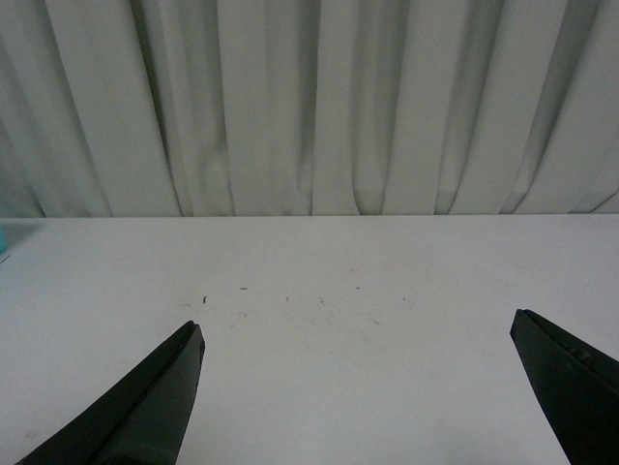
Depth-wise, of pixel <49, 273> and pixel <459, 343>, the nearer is pixel <459, 343>.
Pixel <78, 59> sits 516 mm from the camera.
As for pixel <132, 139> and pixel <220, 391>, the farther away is pixel <132, 139>.
